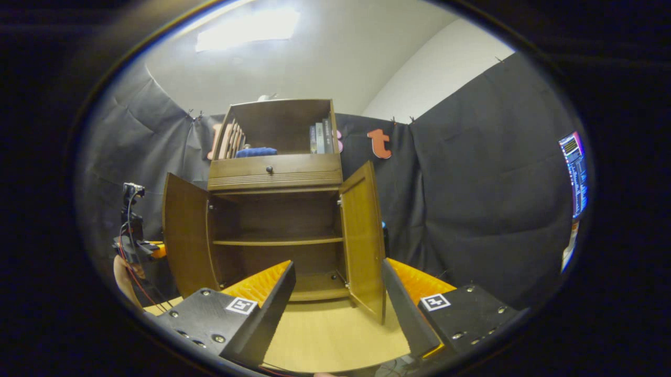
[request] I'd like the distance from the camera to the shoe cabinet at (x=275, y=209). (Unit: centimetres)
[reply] 89.4
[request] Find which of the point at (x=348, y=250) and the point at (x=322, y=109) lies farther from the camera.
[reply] point at (x=322, y=109)
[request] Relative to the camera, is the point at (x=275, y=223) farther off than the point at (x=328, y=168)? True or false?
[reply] true
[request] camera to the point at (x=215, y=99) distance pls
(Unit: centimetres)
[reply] 176.3
